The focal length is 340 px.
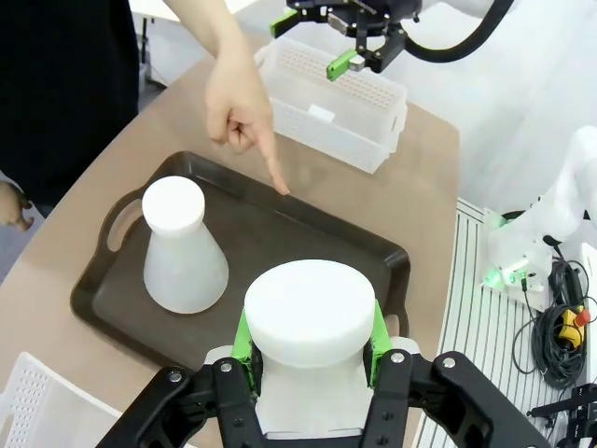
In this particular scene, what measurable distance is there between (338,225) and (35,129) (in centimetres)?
47.4

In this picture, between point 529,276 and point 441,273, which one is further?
point 529,276

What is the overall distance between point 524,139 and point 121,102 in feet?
5.615

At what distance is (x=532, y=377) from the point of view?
63.5 cm

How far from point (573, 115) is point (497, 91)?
42.5 centimetres

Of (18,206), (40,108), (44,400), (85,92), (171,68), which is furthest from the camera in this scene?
(171,68)

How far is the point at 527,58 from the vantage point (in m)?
1.111

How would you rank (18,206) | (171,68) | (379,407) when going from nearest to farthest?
(379,407) → (18,206) → (171,68)

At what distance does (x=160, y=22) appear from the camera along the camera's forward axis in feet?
4.776

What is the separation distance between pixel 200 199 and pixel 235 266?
0.180 meters

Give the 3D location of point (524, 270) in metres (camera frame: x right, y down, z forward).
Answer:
(0.557, 0.103, 0.700)

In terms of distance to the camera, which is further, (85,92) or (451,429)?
(85,92)

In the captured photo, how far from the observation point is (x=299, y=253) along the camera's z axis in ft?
1.517

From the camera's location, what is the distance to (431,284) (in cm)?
49.1

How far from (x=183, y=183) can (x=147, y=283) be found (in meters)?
0.164

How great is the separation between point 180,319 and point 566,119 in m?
1.779

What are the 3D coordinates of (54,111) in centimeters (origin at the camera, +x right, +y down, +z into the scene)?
(-35.8, -17.2, 38.4)

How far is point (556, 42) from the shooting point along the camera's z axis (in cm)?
98.4

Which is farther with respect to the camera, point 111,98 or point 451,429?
point 111,98

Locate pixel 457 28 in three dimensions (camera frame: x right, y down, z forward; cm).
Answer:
(67.3, -84.5, 114.4)

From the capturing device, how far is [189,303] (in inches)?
14.18

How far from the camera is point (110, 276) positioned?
0.382 meters

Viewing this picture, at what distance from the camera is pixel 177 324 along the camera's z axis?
0.376 metres
